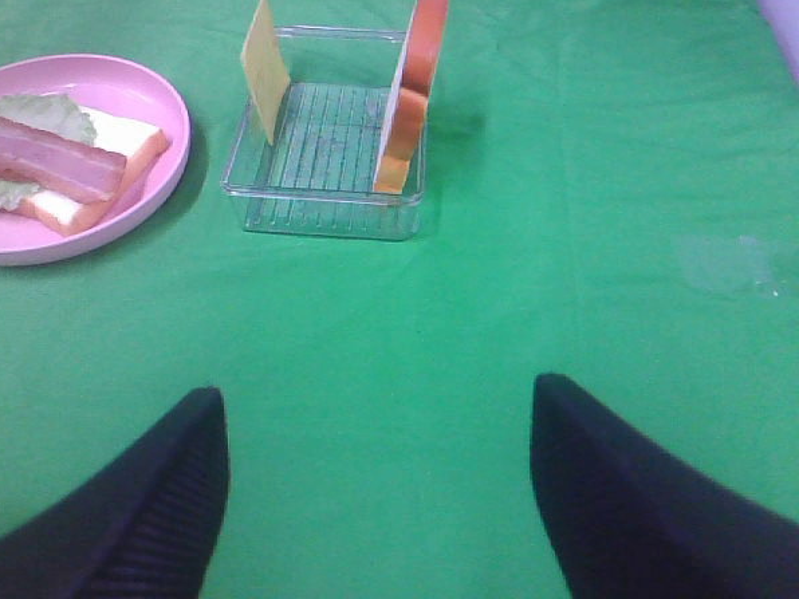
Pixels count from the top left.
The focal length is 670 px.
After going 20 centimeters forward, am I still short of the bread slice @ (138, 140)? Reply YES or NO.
YES
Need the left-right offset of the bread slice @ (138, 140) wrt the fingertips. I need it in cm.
Left by 16.2 centimeters
